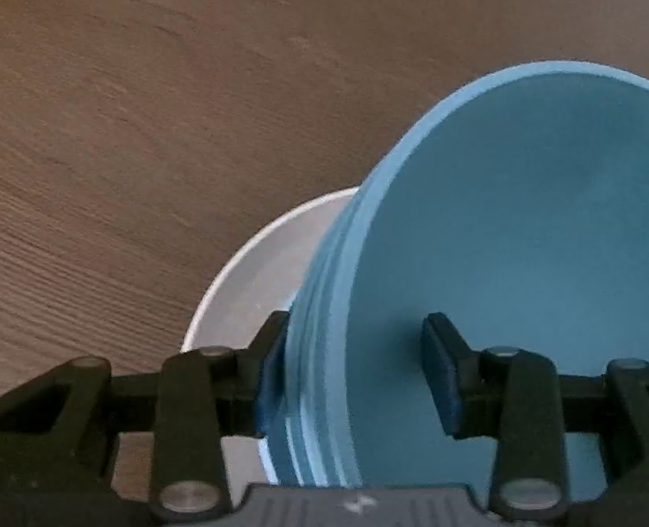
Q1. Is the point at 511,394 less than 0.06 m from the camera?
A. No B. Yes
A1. A

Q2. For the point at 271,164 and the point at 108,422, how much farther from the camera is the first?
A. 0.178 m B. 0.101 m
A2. A

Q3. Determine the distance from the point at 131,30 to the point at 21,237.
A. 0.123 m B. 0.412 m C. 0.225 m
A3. A

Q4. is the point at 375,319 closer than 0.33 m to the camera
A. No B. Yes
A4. B

